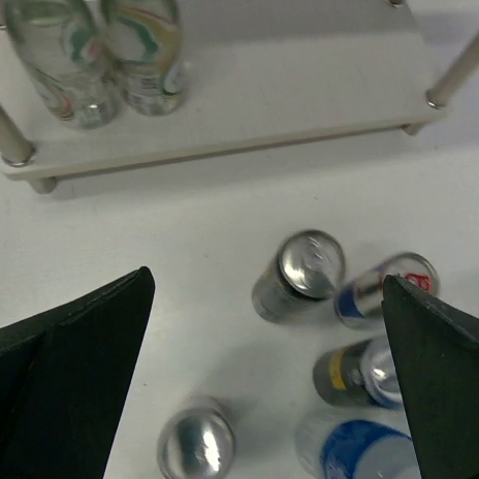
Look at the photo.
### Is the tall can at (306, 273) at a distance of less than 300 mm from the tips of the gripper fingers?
yes

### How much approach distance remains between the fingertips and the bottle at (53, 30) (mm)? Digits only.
212

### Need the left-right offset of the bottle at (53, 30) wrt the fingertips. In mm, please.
left by 162

